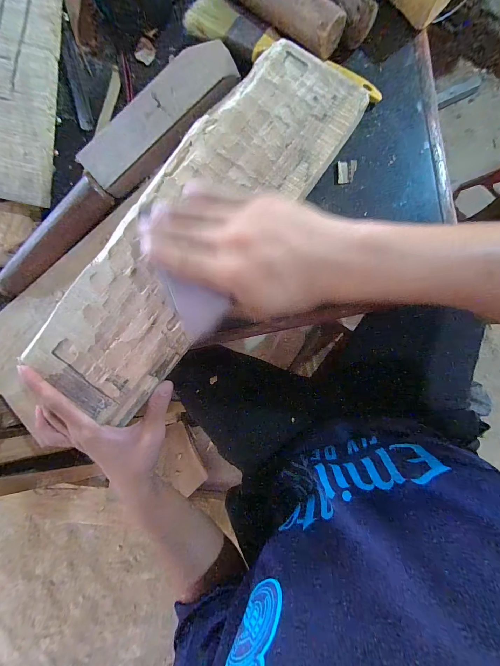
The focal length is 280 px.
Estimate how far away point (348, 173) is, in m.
0.258
